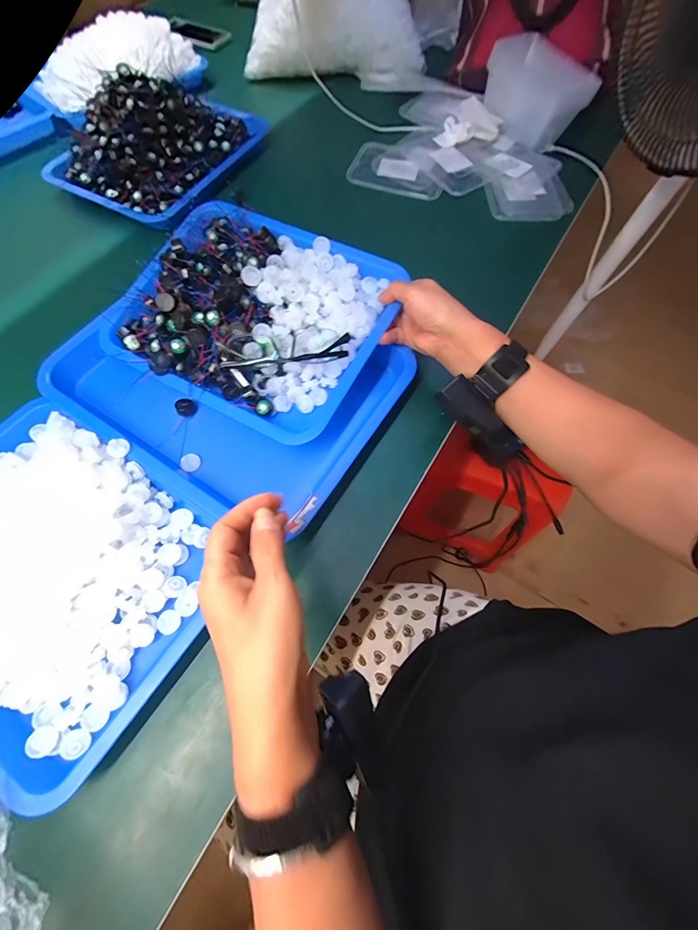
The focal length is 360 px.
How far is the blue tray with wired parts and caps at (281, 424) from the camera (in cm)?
42.5
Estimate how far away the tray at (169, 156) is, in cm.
57.6
